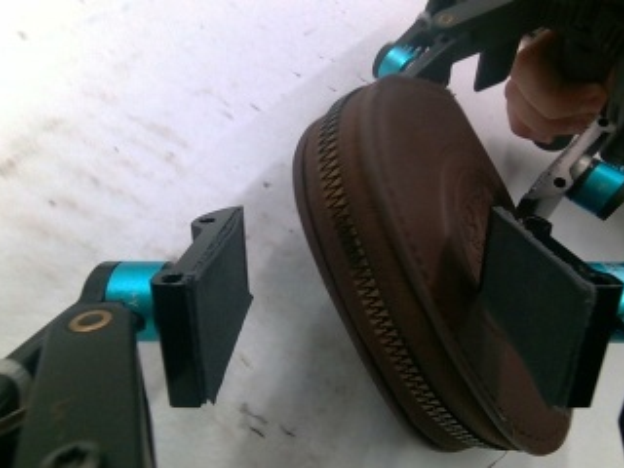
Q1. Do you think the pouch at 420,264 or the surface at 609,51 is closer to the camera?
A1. The pouch at 420,264.

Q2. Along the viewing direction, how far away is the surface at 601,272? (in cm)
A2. 7 centimetres.

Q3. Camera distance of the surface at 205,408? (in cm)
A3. 11 centimetres.

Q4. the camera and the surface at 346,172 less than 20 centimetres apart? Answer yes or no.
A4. Yes.

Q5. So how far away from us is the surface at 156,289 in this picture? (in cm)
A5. 7 centimetres.

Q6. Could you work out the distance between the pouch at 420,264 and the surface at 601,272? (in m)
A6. 0.03 metres.

